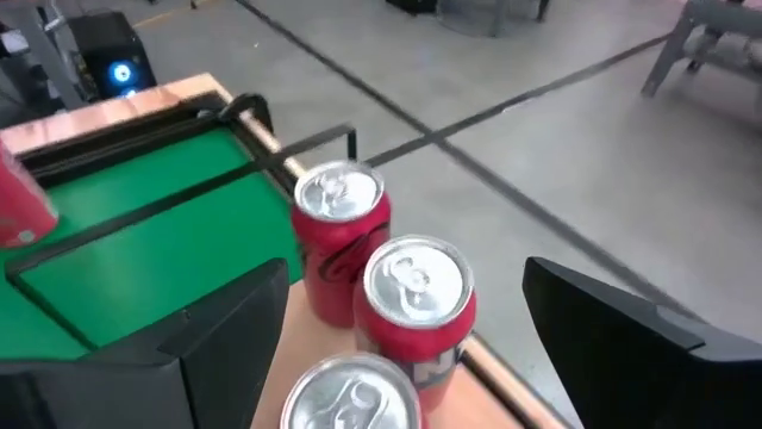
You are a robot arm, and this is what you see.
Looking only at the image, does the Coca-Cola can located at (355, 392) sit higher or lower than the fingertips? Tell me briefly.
In the image, the Coca-Cola can located at (355, 392) appears lower than the fingertips.
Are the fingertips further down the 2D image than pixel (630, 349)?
No.
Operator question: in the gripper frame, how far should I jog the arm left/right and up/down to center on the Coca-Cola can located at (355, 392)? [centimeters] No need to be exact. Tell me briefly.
Move the gripper 2cm to the left and 7cm down.
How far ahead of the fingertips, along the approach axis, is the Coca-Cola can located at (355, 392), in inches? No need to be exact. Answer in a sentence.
Along the tool axis, the Coca-Cola can located at (355, 392) sits beyond the tool tip by 1in.
